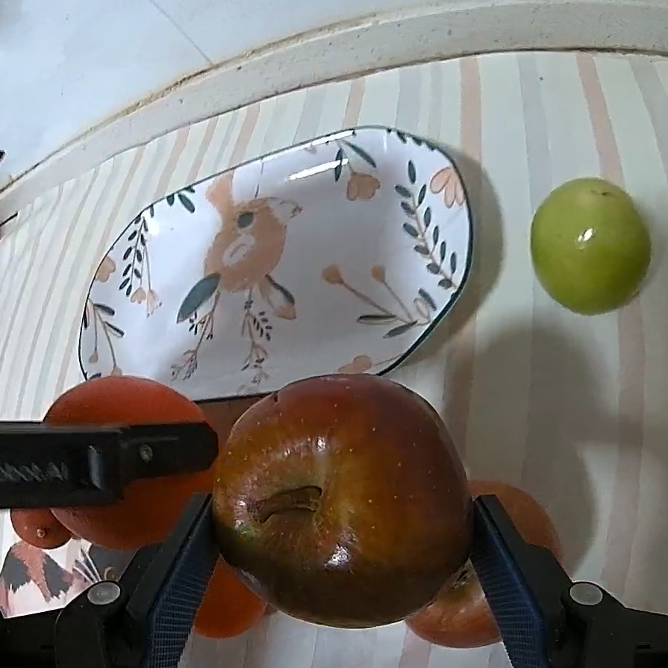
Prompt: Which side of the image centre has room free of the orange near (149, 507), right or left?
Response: right

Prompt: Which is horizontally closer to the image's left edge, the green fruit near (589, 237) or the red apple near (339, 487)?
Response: the red apple

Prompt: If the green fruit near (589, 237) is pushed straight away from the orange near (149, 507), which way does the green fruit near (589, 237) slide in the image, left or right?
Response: right

